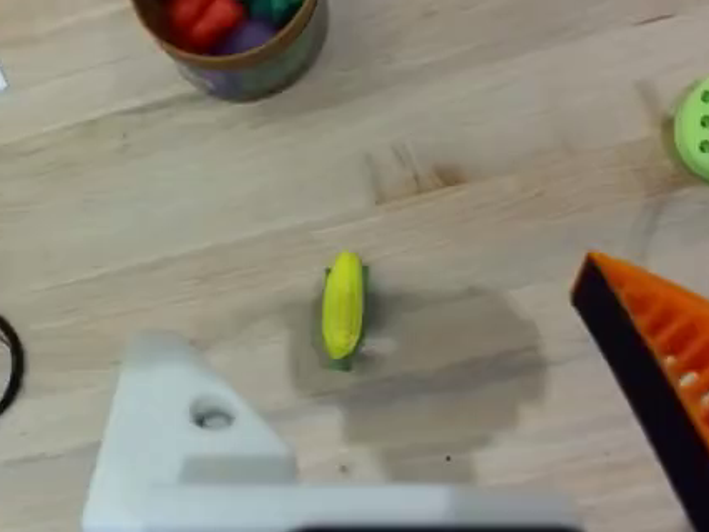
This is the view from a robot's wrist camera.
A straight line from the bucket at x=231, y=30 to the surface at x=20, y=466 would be 404 millimeters long.
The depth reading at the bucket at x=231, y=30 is 496 millimeters.
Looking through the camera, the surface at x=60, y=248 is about 526 millimeters away.
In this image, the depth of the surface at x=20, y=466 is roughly 479 millimeters.
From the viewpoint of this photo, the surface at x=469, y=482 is 474 millimeters away.
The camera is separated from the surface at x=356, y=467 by 477 millimeters.
